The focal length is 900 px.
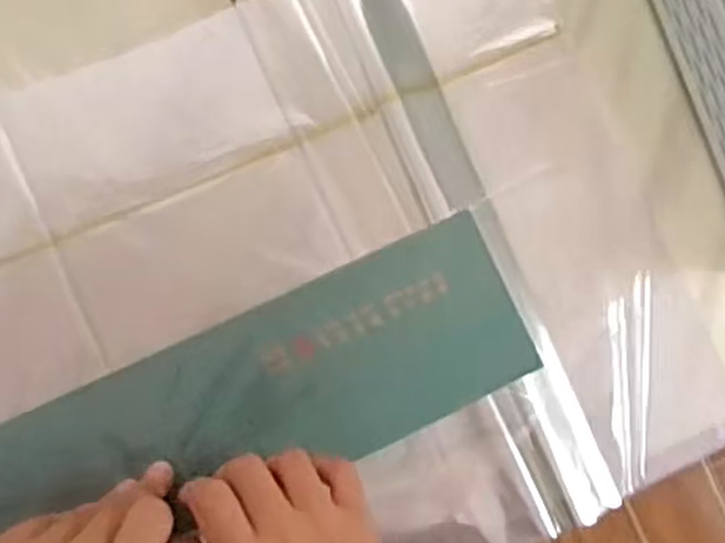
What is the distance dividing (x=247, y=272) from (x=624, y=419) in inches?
12.42

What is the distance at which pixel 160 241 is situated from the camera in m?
0.688

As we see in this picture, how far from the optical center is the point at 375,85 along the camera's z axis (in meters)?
0.722

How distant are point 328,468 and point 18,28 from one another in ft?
1.567

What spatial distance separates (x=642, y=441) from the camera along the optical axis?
697 mm

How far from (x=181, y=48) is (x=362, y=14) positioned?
0.144m

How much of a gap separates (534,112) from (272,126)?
0.207 m

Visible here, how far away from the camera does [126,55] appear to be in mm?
698

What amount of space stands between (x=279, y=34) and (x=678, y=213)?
34.9 centimetres

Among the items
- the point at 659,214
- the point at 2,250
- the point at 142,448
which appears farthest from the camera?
the point at 659,214

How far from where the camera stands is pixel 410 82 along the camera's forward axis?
0.721 meters

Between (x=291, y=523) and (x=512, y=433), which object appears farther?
(x=512, y=433)

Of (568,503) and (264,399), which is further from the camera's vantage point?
(568,503)

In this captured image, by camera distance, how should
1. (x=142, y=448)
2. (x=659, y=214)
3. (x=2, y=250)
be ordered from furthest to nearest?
(x=659, y=214) → (x=2, y=250) → (x=142, y=448)

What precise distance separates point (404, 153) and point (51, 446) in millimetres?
375

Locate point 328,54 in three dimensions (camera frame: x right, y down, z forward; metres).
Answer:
(-0.027, -0.169, 0.721)

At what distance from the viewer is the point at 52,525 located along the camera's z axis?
37.4 centimetres

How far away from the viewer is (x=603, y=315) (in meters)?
0.725

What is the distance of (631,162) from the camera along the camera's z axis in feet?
2.400

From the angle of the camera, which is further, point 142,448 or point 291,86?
point 291,86

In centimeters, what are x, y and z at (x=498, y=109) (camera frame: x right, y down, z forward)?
(10.7, -12.6, 72.1)

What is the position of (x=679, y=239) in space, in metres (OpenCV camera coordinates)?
(0.256, -0.025, 0.737)

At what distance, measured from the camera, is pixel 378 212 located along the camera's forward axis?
2.319ft
